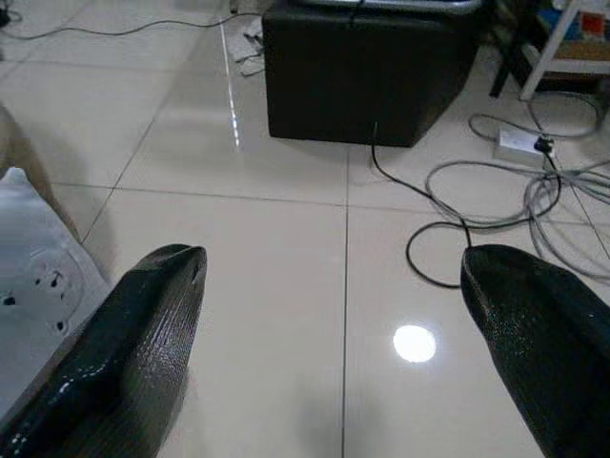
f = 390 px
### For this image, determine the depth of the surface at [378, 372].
63.0 cm

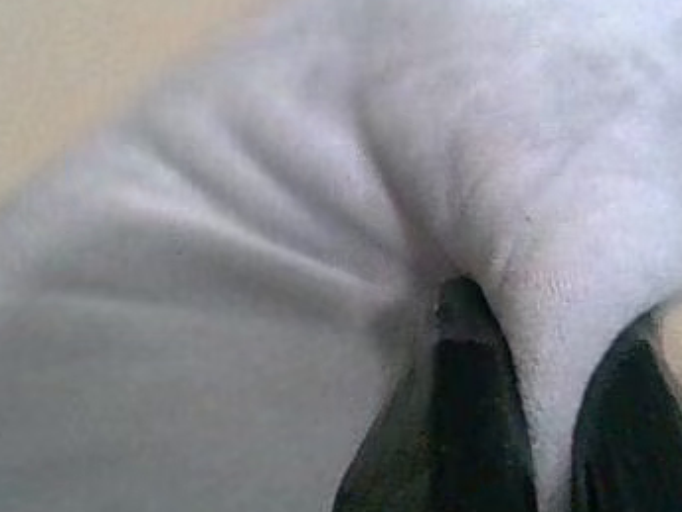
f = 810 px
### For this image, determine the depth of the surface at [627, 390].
6.4 cm

